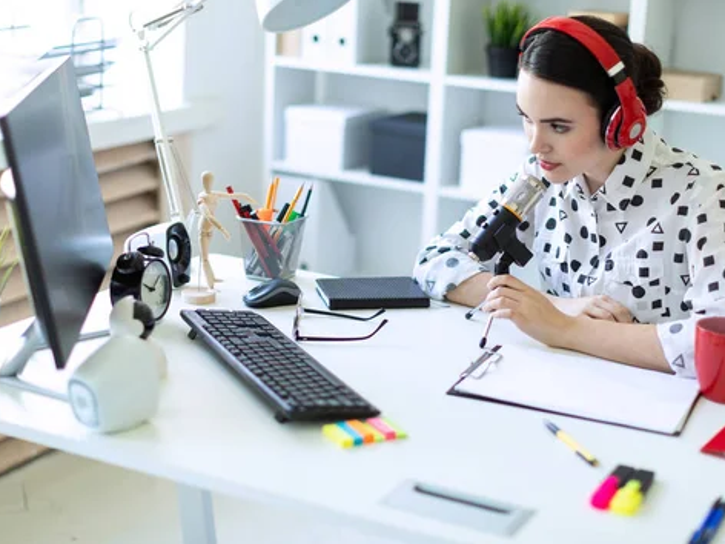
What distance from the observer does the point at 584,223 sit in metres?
1.99

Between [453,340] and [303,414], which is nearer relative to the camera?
[303,414]

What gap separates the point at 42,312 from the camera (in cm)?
136

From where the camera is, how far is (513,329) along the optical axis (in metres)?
1.83

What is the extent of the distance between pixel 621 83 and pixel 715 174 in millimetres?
244

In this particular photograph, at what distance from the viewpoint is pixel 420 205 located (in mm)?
3726

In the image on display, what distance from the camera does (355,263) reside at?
3858mm

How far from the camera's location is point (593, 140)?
1.82 m

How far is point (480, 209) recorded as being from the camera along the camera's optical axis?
6.87 feet

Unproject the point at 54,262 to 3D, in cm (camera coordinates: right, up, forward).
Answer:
(-37, 1, 142)

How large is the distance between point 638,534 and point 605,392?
39 cm

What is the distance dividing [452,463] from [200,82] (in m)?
2.19

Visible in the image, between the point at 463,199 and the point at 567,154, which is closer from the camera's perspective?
the point at 567,154

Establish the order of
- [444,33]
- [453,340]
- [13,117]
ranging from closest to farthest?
[13,117]
[453,340]
[444,33]

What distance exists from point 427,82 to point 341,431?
6.67ft

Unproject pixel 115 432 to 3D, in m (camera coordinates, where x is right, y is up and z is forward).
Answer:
(-0.29, -0.19, 1.40)

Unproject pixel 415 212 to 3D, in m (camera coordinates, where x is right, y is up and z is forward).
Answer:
(0.17, 0.19, 3.74)

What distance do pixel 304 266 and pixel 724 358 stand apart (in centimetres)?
218

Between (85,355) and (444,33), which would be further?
(444,33)

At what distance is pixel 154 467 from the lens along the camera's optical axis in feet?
4.38

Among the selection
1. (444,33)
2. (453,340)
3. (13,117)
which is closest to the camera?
(13,117)

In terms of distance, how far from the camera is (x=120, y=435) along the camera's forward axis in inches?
54.8

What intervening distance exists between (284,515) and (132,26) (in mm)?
1198
